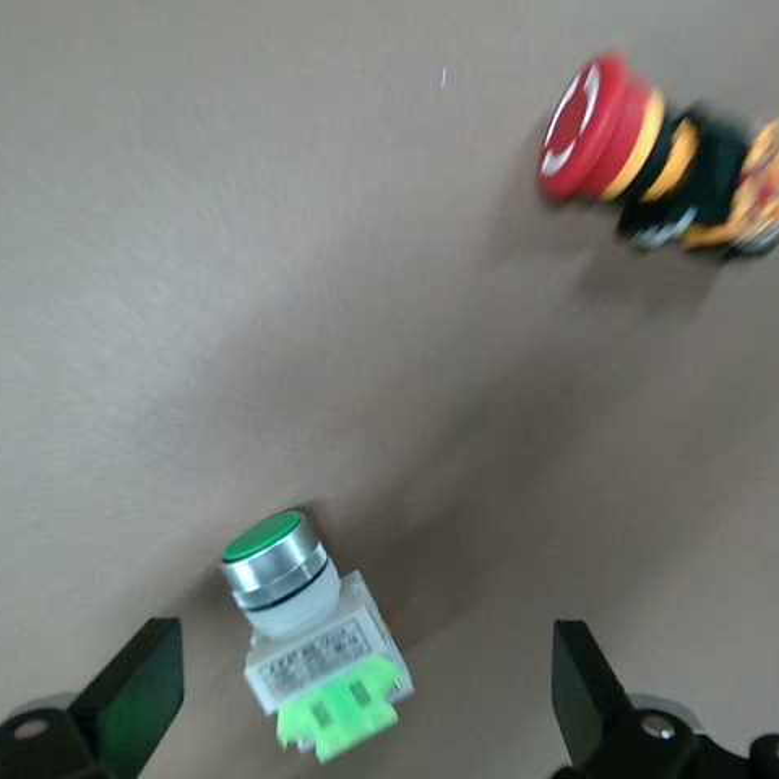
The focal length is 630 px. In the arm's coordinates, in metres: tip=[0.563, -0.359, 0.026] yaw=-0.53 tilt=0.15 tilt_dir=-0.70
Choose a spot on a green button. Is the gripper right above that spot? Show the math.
Green button: pixel (307, 633)
Going straight down, the gripper lands at: (363, 596)
Error right in the image ≈ -0.017 m
Error up in the image ≈ -0.007 m
Image right, in the arm's axes = (cos(yaw), sin(yaw)) = (cos(-0.53), sin(-0.53)) = (0.863, -0.506)
Image up, in the arm's axes = (-sin(yaw), cos(yaw)) = (0.506, 0.863)
Move = error right × image right + error up × image up = -0.017 × (0.863, -0.506) + (-0.007) × (0.506, 0.863) = (-0.018, 0.003) m
New position = tip + move = (0.563, -0.359) + (-0.018, 0.003) = (0.545, -0.356) m
Length of the move = √((-0.018)² + 0.003²) = 0.018 m
Lined up (within 0.02 m)? 0.018 < 0.02, so yes
